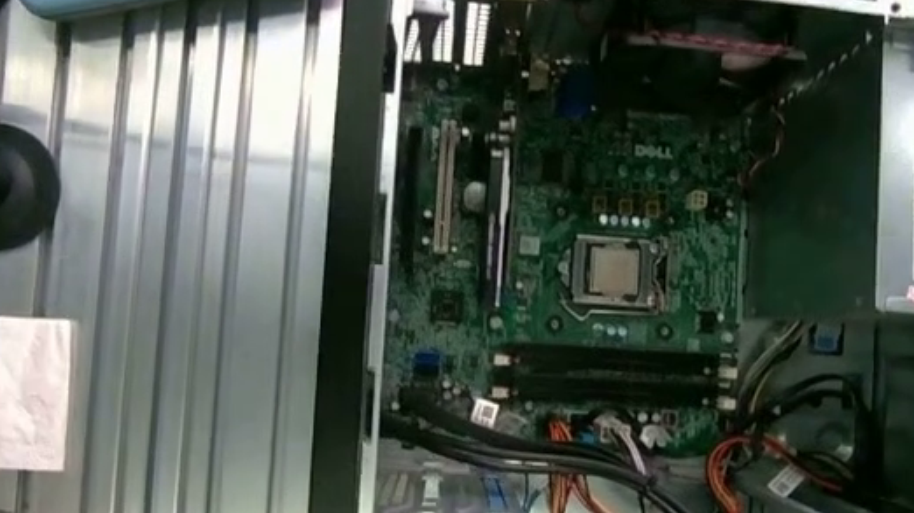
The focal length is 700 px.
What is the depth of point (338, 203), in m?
0.294
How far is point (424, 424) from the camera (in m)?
0.403
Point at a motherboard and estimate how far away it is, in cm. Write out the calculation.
Position in the image: (569, 237)
Edge pixels: (553, 410), (580, 108)
Apparent size = √((580 − 553)² + (410 − 108)²) = 303 px
Actual size ≈ 20.2 cm
Depth = focal length × actual size / apparent size = 700 × 20.2 / 303 = 46.7 cm
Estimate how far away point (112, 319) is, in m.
0.450
